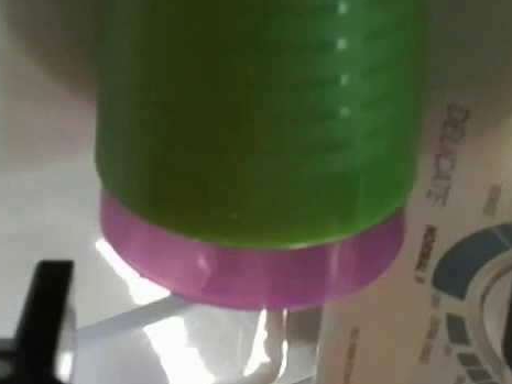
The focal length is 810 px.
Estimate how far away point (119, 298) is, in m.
0.279
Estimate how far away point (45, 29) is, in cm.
19.7
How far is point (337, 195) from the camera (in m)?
0.164
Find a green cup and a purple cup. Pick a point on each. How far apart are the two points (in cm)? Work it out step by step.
Green cup: at (263, 44), depth ≈ 14.9 cm
Purple cup: at (251, 270), depth ≈ 17.3 cm
Difference across the image ≈ 4.4 cm
Depth difference = 17.3 − 14.9 = 2.4 cm
Distance = √(difference across the image² + depth difference²) = √(4.4² + 2.4²) = 5.0 cm
